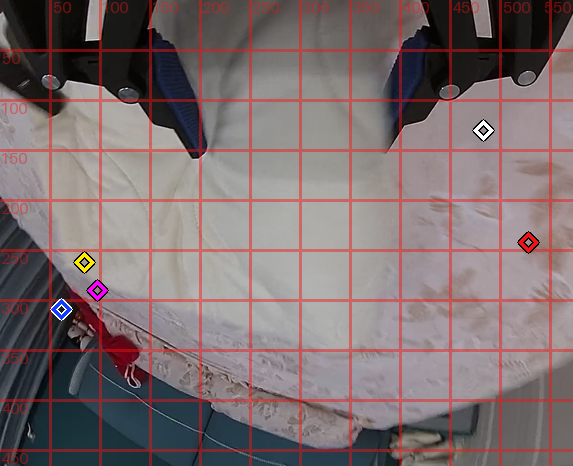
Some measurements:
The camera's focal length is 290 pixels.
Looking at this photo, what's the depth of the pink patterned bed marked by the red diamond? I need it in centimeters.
18.4 centimetres
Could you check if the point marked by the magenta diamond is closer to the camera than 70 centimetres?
No
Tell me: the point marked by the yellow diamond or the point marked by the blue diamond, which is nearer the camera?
The point marked by the yellow diamond
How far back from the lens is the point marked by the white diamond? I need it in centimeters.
14.5 centimetres
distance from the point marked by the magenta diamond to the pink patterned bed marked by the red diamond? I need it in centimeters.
125.4 centimetres
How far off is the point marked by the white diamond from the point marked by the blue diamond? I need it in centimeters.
246.6 centimetres
